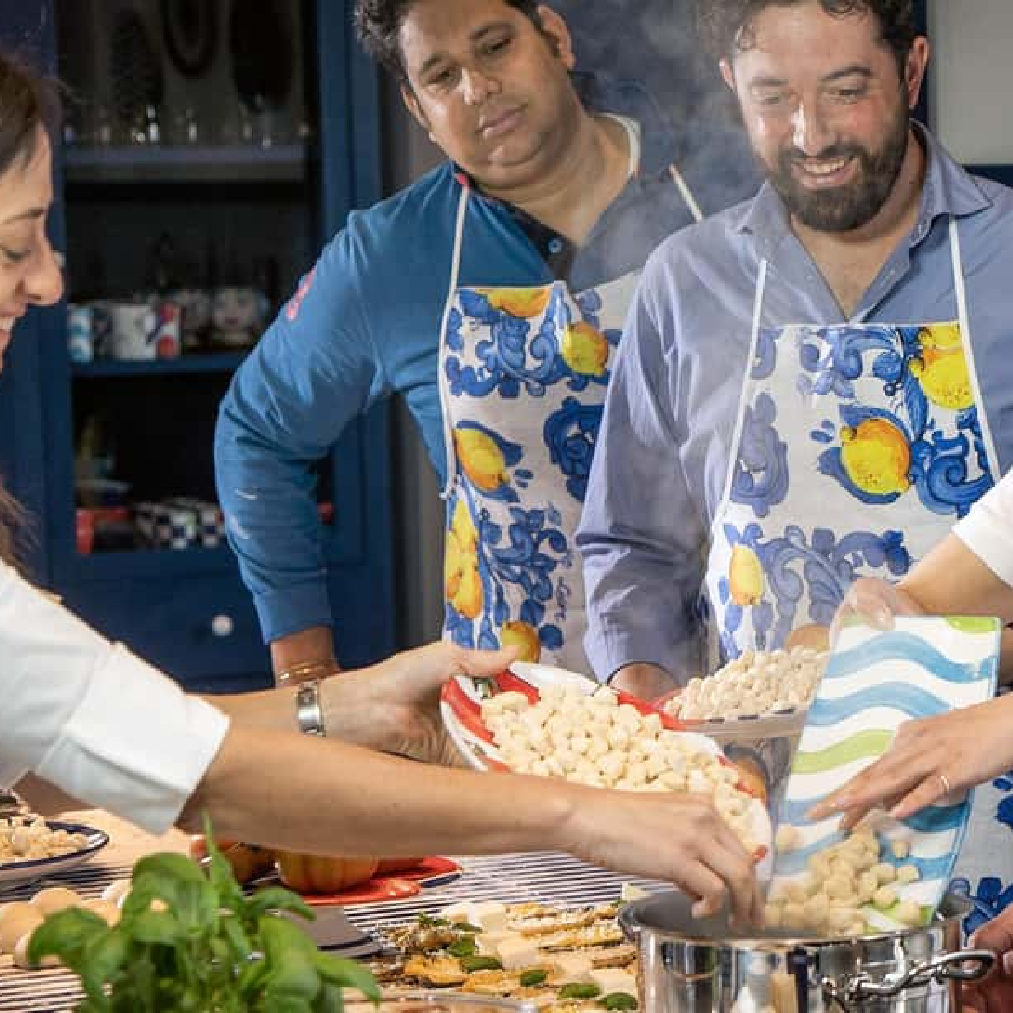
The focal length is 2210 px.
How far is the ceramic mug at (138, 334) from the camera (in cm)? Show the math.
Endpoints: (105, 329), (181, 329)
Physical size ≈ 14.4 cm
Size in pixels = 181 − 105 = 76 px
Distance = focal length × physical size ÷ size in pixels = 2210 × 14.4 ÷ 76 = 418.7 cm
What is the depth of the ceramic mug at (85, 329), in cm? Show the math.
Endpoints: (85, 302), (85, 363)
Physical size ≈ 11.3 cm
Size in pixels = 363 − 302 = 61 px
Distance = focal length × physical size ÷ size in pixels = 2210 × 11.3 ÷ 61 = 409.4 cm
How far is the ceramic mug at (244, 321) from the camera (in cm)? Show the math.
Endpoints: (240, 286), (240, 348)
Physical size ≈ 12.0 cm
Size in pixels = 348 − 286 = 62 px
Distance = focal length × physical size ÷ size in pixels = 2210 × 12.0 ÷ 62 = 427.7 cm
